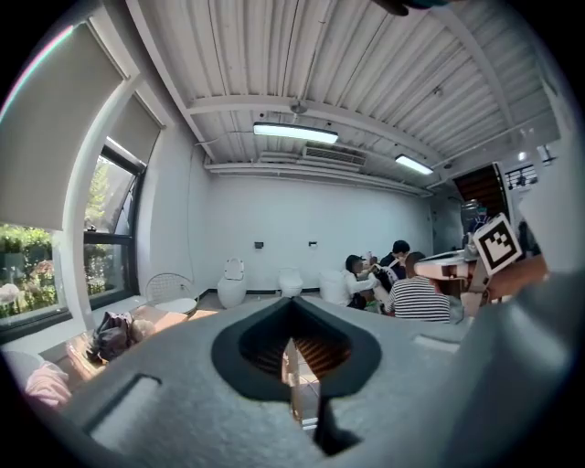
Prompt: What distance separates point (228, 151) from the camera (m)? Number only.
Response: 2.47

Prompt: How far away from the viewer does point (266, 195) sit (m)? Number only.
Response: 2.88

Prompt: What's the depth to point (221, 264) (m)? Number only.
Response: 2.58

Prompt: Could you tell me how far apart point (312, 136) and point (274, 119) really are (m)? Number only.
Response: 0.64

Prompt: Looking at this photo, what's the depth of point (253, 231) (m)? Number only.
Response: 2.77

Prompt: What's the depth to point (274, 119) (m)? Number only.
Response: 1.73

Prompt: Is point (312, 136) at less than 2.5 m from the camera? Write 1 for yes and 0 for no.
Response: 1

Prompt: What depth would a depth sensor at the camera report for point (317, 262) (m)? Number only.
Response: 2.89

